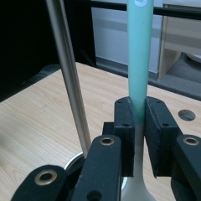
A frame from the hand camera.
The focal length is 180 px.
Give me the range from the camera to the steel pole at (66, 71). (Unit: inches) It's about 9.2 in away.
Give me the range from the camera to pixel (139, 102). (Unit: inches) It's about 3.9 in away.
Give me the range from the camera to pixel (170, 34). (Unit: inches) It's about 56.9 in away.
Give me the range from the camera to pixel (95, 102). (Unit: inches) It's about 23.8 in away.
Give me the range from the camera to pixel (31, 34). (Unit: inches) It's about 71.7 in away.
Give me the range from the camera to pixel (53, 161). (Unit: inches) It's about 17.6 in away.
